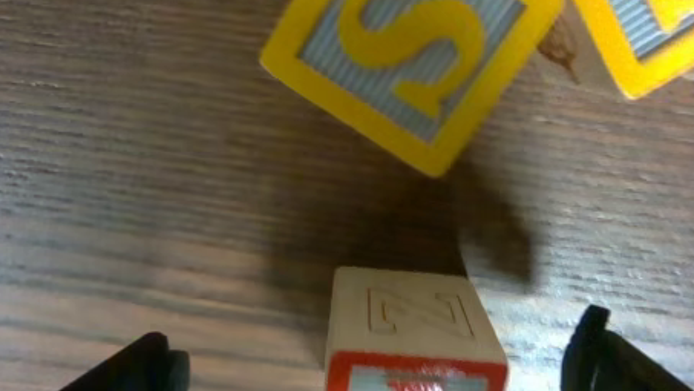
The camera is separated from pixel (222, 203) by 0.106 m.
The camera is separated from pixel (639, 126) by 0.100 m.
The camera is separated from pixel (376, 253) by 0.109 m.
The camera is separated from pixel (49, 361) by 0.118 m.
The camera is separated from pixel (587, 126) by 0.100 m.
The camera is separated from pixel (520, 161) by 0.102 m.
